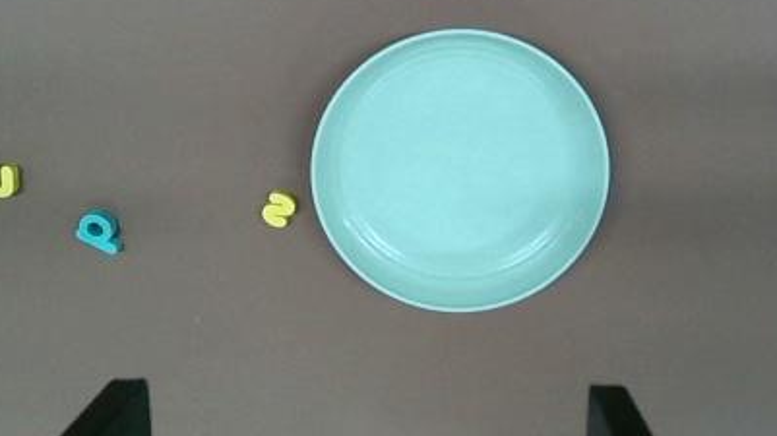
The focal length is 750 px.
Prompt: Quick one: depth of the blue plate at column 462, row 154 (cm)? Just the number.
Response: 51.7

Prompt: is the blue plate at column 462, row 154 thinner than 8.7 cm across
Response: no

